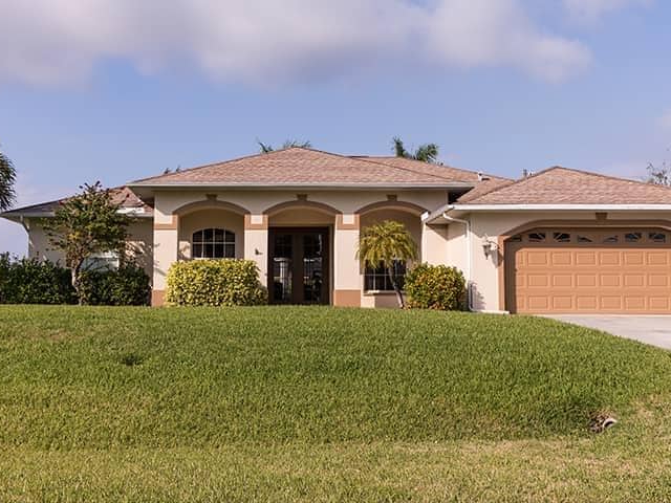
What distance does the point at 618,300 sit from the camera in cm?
1425

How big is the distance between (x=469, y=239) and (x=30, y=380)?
10.5 meters

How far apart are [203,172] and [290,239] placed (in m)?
3.57

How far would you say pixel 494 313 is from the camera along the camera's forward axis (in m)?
13.0

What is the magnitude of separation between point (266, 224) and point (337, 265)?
2.31m

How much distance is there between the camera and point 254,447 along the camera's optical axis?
5.80 meters

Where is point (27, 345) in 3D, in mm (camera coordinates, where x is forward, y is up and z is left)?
(8362, -1382, 4533)

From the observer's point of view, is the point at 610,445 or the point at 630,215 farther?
the point at 630,215

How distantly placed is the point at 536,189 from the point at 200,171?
9420 mm

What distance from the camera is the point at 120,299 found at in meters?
15.8

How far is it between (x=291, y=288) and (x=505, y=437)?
41.1 ft

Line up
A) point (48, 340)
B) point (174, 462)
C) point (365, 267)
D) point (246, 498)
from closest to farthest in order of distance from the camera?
point (246, 498), point (174, 462), point (48, 340), point (365, 267)

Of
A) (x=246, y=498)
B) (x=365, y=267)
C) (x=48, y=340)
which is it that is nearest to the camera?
(x=246, y=498)

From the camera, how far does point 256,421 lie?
20.8ft

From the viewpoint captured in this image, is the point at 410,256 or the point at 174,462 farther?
the point at 410,256

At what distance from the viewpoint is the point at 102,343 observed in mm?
8425

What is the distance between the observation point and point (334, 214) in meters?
16.1

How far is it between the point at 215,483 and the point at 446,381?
3.68 m

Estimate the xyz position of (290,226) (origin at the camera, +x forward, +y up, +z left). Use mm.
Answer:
(17964, 783, 1414)

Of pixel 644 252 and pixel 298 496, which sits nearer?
pixel 298 496

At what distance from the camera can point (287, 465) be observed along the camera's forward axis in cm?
500

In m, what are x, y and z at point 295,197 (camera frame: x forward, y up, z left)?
(16.07, 1.53, 1.15)

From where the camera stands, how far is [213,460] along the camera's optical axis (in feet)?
17.2
